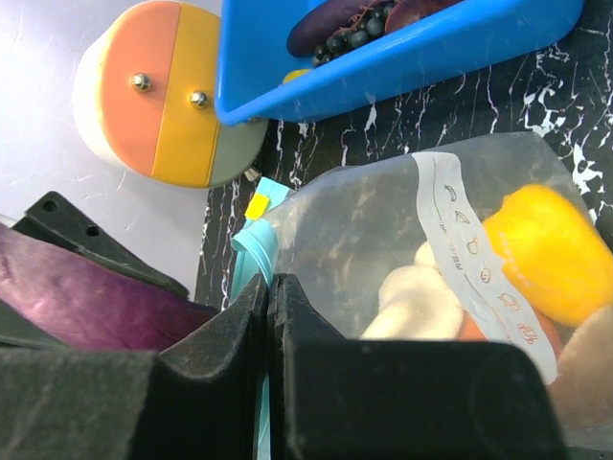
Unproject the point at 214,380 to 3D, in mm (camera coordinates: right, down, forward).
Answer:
(-12, 20, 55)

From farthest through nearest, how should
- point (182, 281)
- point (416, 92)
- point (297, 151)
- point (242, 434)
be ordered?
point (182, 281)
point (297, 151)
point (416, 92)
point (242, 434)

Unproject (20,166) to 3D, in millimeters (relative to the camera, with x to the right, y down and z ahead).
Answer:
(-439, -98, 618)

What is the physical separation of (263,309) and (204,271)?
0.654 meters

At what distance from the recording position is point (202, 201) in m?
0.813

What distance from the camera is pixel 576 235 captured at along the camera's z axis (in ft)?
0.833

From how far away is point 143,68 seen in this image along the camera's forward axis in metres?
0.487

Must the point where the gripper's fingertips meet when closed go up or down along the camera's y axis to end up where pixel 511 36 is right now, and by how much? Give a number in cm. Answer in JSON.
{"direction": "up", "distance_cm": 16.5}

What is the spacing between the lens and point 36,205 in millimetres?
245

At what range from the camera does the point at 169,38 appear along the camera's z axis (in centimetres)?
49.8

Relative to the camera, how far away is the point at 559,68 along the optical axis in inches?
13.26

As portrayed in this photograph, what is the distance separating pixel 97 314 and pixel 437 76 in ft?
1.174

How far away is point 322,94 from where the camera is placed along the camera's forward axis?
0.429m

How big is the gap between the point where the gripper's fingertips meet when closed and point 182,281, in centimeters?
69.5

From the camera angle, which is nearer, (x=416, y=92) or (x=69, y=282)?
(x=69, y=282)

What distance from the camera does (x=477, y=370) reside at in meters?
0.033

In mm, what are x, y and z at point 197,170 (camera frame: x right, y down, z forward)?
(-146, -80, 553)

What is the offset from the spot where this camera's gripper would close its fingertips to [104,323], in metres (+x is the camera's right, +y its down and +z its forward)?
(-0.074, 0.022, 0.027)

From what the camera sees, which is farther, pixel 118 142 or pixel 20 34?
pixel 20 34

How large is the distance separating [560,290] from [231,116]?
0.375 metres

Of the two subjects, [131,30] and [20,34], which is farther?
[20,34]

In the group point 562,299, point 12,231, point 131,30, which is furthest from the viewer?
point 131,30

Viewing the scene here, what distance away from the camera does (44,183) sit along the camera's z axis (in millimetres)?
642

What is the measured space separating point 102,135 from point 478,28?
0.408 m

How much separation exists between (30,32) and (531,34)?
26.31 inches

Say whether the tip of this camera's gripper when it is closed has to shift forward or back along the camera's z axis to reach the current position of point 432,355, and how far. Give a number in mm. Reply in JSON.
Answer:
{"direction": "back", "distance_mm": 115}

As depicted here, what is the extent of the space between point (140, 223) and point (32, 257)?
24.06 inches
